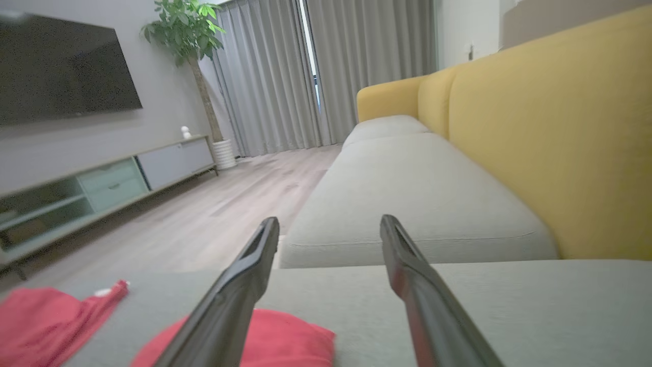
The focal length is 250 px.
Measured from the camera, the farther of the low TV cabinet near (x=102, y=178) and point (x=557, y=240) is the low TV cabinet near (x=102, y=178).
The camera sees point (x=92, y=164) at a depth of 173.6cm.
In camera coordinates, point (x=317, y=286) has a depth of 35.2cm.
